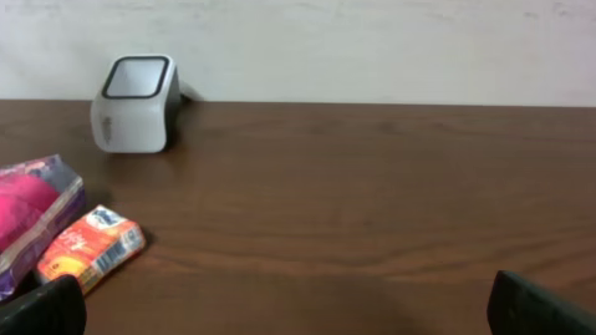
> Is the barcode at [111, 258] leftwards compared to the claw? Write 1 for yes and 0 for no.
1
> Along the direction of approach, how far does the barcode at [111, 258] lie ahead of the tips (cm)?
roughly 18.4 cm
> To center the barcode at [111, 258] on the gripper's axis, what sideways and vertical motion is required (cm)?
13.4 cm left and 12.7 cm down
